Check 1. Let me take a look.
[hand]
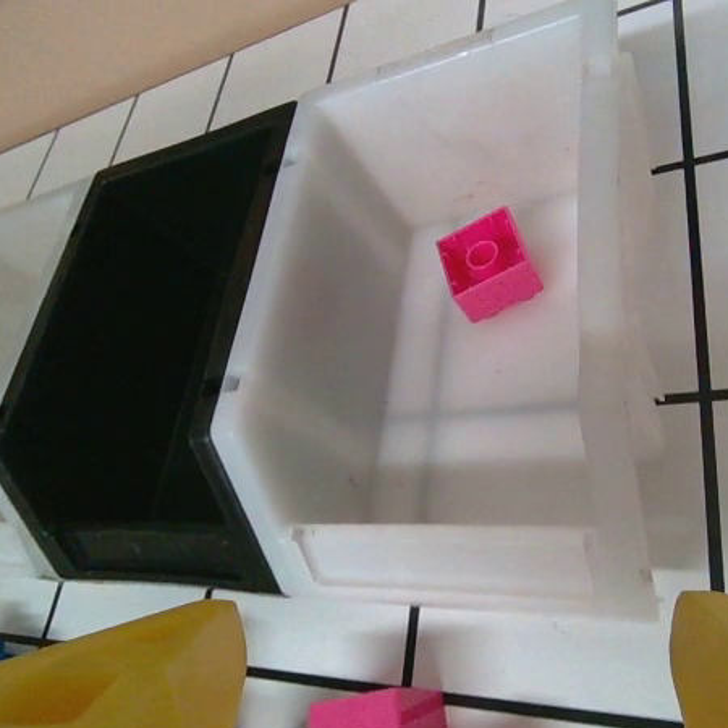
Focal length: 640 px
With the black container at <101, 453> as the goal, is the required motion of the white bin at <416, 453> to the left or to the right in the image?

left

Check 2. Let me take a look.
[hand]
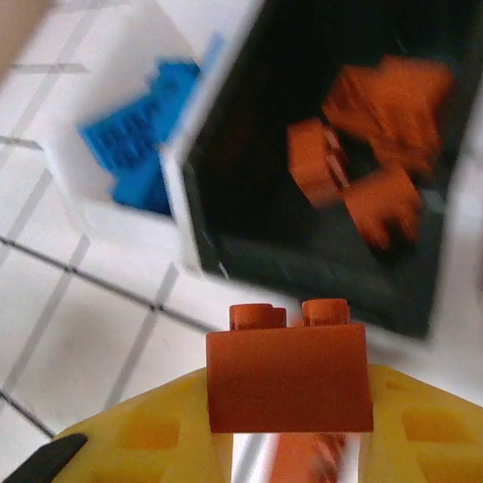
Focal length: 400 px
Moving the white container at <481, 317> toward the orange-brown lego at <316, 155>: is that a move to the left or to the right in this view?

left

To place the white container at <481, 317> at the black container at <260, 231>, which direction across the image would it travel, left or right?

left

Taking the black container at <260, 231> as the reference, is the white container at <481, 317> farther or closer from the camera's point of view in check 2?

closer

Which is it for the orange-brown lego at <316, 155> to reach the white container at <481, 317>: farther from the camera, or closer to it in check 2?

closer

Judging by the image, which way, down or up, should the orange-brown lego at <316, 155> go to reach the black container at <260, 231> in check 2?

down

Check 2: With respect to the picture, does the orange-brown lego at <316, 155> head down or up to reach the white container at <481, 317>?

down

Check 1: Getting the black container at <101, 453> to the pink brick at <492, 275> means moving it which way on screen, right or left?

right

